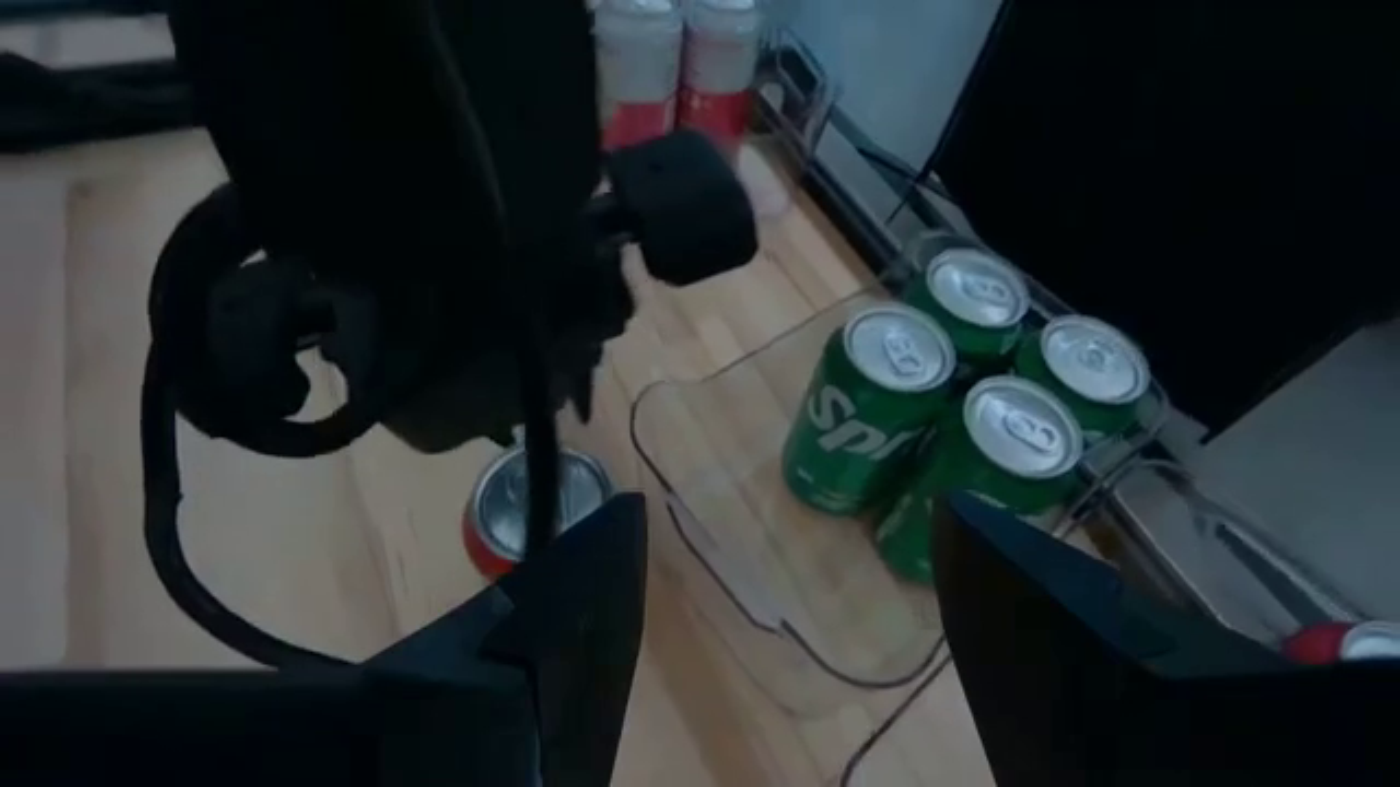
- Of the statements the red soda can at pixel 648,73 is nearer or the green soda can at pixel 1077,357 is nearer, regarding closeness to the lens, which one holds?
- The green soda can is nearer.
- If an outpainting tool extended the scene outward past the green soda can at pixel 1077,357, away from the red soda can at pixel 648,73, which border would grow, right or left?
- Right.
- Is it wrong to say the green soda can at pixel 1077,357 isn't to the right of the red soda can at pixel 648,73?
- Yes.
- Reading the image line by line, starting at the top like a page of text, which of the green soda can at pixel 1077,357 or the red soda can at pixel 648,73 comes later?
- The green soda can.
